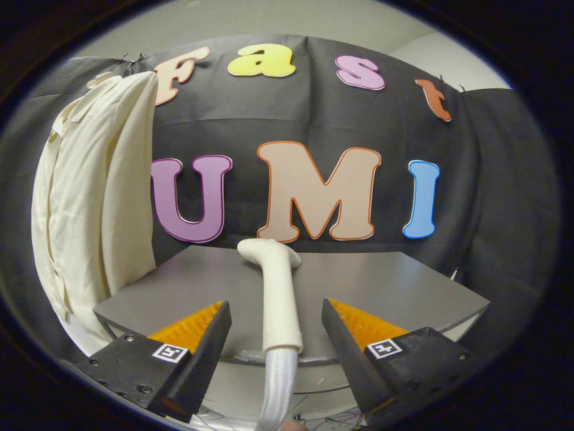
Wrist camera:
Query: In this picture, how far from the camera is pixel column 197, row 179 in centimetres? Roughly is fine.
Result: Looks like 53 cm.
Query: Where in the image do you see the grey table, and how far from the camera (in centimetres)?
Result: column 400, row 287, 25 cm
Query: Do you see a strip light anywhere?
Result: no
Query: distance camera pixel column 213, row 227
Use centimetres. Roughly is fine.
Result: The depth is 56 cm.
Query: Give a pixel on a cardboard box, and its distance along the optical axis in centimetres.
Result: This image doesn't seem to have a cardboard box in it.
